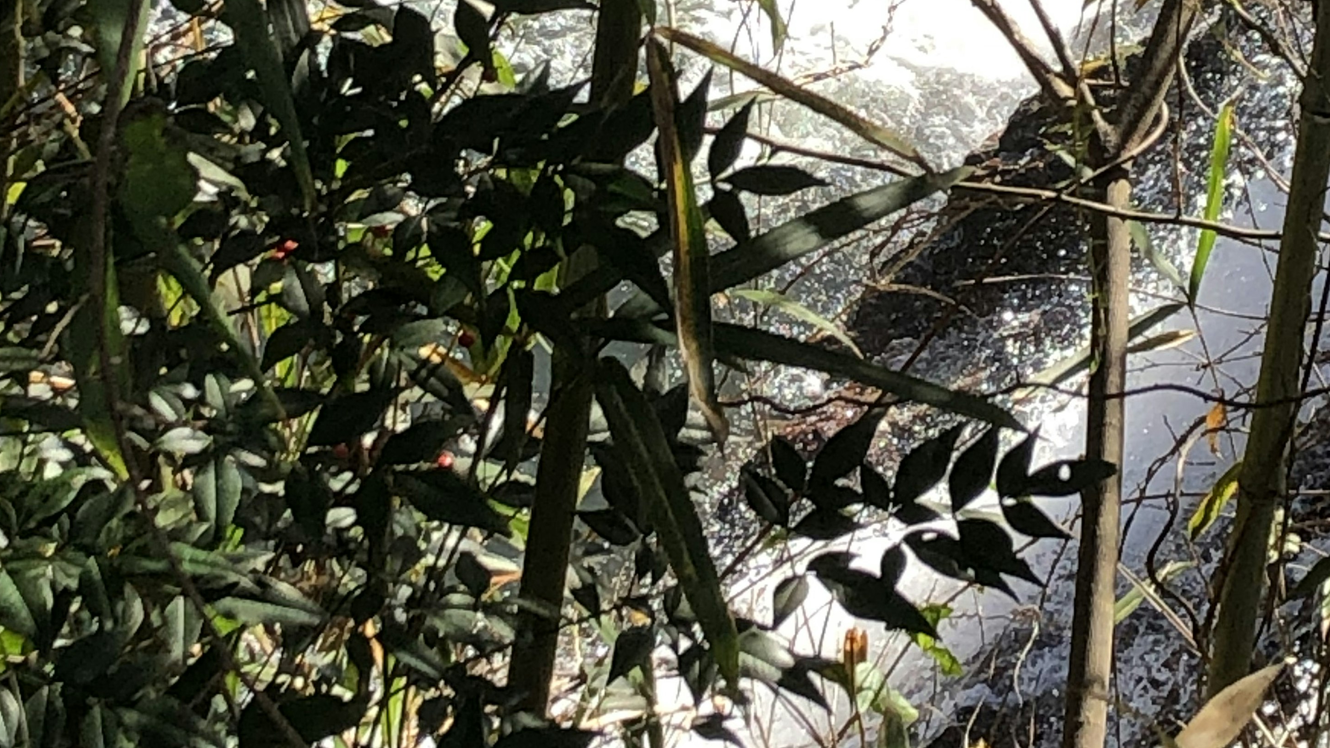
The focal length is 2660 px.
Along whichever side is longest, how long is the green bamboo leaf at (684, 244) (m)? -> 0.23 metres
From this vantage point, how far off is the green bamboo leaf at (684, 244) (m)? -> 1.47 metres
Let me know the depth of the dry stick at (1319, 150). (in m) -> 1.81 metres
